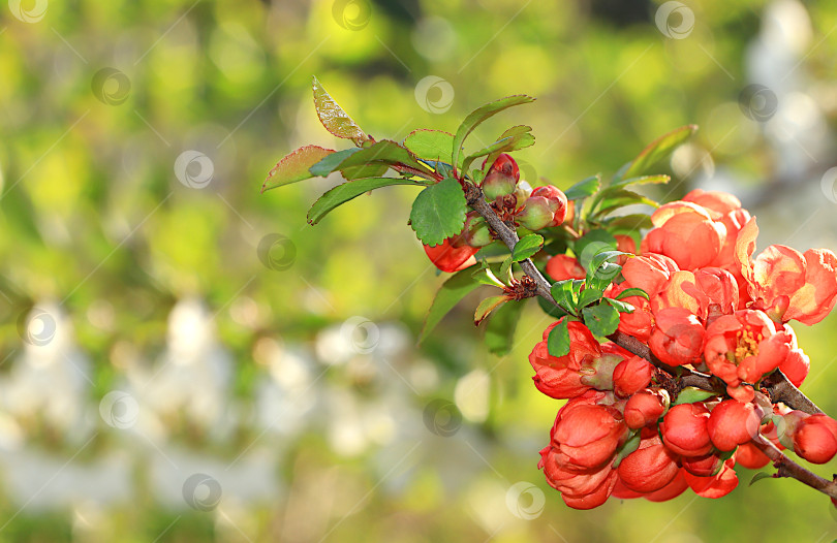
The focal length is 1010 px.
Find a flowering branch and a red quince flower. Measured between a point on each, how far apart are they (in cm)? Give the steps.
Flowering branch: at (631, 343), depth ≈ 32.5 cm
Red quince flower: at (744, 347), depth ≈ 30.4 cm
Difference across the image ≈ 2.9 cm
Depth difference = 32.5 − 30.4 = 2.1 cm
Distance = √(difference across the image² + depth difference²) = √(2.9² + 2.1²) = 3.6 cm
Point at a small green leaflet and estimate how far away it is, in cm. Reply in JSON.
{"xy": [350, 194], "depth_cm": 31.2}
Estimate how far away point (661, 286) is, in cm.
31.6
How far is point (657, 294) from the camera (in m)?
0.32
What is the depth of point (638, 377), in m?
0.31
